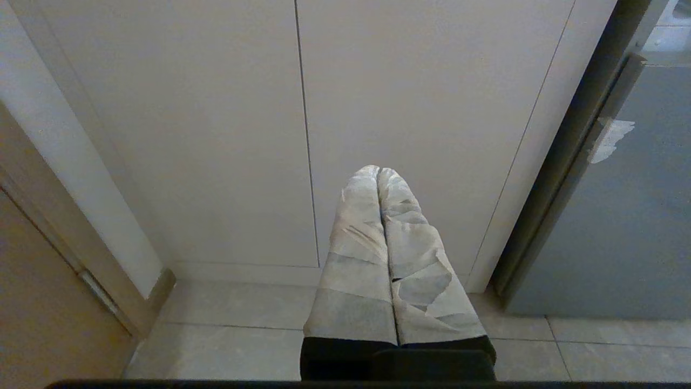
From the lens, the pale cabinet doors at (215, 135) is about 86 centimetres away.
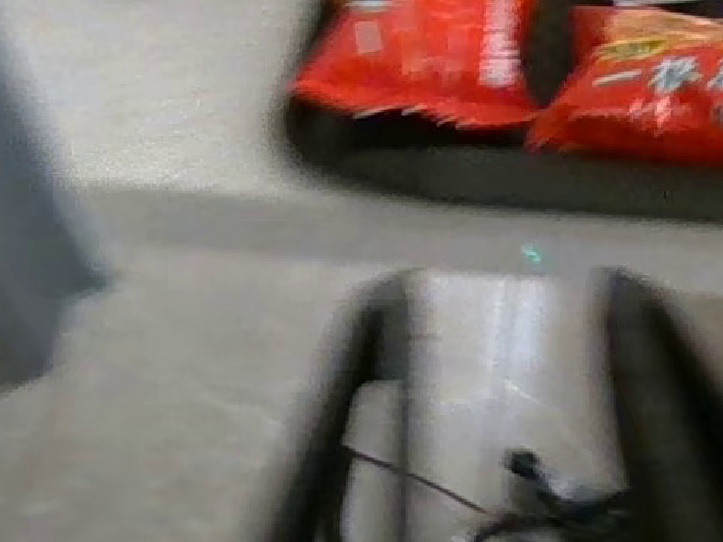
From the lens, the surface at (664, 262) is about 35 centimetres away.
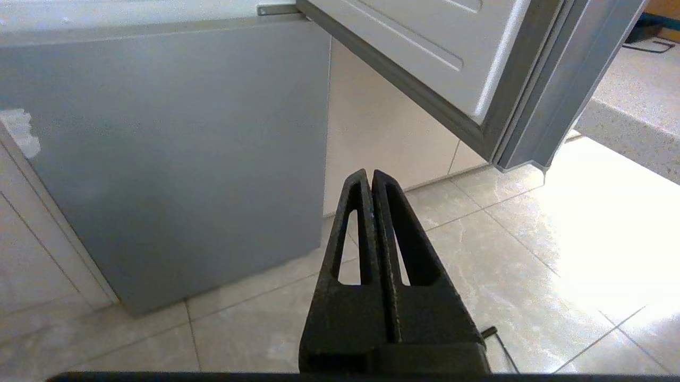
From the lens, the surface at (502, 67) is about 31 centimetres away.
